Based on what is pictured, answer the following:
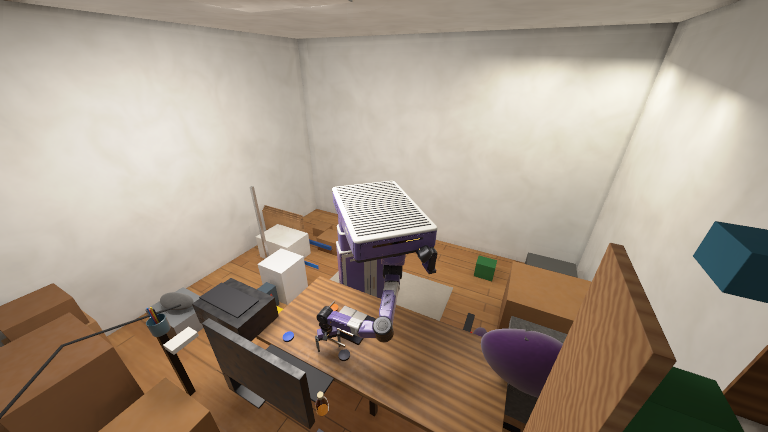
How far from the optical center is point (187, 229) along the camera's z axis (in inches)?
120.73

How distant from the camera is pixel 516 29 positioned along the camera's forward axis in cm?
273.3

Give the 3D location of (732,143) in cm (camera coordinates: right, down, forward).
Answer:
(168.7, -35.1, 135.3)

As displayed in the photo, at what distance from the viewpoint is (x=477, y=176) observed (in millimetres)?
3496

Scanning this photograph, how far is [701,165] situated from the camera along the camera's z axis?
1.544 metres

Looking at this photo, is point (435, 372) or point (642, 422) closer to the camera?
point (642, 422)

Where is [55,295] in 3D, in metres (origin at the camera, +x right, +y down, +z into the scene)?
(-2.425, 0.587, 2.062)

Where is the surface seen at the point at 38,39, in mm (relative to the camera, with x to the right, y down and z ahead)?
(-2346, -1199, 1898)

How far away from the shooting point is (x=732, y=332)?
110.7 centimetres

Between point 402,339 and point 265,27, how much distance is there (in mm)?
3144

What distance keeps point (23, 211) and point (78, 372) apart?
131.9 cm

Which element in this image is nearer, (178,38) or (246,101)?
(178,38)

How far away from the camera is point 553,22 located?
233.3 centimetres

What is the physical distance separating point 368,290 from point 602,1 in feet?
8.212

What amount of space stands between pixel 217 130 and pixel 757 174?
4021 millimetres

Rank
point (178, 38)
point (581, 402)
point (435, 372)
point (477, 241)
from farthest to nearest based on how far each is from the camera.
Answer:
1. point (477, 241)
2. point (178, 38)
3. point (435, 372)
4. point (581, 402)

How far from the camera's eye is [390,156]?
12.897ft

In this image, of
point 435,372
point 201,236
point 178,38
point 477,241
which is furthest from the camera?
point 477,241

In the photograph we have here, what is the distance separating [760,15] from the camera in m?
1.374

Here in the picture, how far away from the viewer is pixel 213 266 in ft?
11.310

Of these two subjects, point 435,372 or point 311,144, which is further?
point 311,144

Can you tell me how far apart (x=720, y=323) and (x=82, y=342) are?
131.95 inches

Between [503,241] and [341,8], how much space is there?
312.7 centimetres
